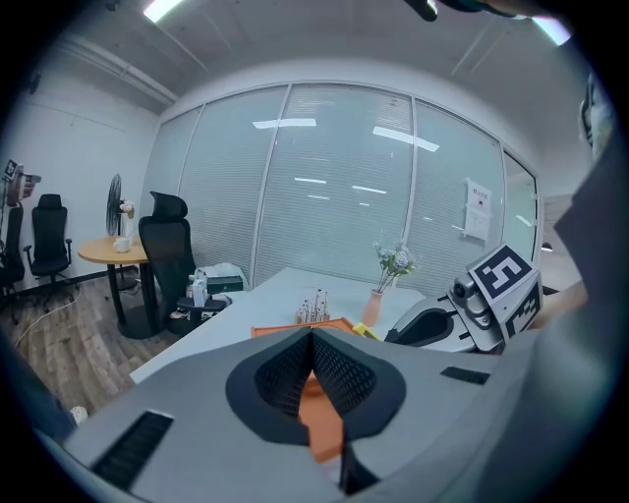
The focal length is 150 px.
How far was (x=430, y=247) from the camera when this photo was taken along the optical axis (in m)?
0.95

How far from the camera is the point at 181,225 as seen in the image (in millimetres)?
857

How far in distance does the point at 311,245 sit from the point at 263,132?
107.7 cm

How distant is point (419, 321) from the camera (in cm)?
16.6

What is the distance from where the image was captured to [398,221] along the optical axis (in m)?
0.97

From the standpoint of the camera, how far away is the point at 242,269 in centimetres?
120.1

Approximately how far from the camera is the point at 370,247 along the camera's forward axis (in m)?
1.02

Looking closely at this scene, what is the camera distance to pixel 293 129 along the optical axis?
100.9 centimetres

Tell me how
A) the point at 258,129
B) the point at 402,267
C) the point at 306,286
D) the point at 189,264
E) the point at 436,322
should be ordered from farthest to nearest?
the point at 258,129, the point at 189,264, the point at 306,286, the point at 402,267, the point at 436,322

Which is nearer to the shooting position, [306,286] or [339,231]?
[306,286]

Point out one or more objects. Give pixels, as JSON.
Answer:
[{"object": "box", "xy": [319, 407]}]

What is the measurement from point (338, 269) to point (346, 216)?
0.39 meters

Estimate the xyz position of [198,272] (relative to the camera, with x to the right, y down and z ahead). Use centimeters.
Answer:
(-90.4, 16.3, 97.5)

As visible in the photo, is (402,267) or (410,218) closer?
(402,267)

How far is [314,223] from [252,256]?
583mm

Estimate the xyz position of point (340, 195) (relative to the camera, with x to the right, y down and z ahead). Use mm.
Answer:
(187, -408, 1015)

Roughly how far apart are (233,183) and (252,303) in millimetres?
1110

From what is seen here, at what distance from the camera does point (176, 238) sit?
0.80 meters
